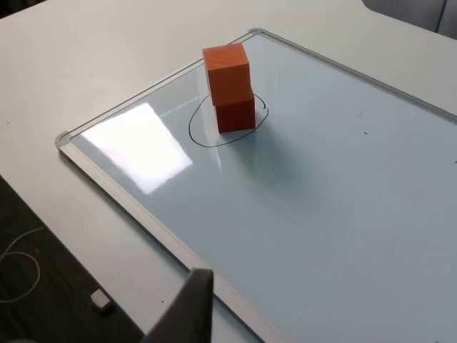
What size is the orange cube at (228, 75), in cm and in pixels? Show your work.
Physical size ≈ 6.8 cm
Edges: (223, 46), (234, 102)
Apparent size = √((234 - 223)² + (102 - 46)²) = 57 px
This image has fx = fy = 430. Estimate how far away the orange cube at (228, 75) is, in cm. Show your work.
Distance = focal length × physical size / apparent size = 430 × 6.8 / 57 = 51.3 cm
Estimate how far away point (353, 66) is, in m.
0.677
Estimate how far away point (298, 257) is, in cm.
43.7
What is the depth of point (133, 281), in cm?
42.7
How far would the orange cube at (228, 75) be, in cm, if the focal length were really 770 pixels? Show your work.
Distance = focal length × physical size / apparent size = 770 × 6.8 / 57 = 91.9 cm
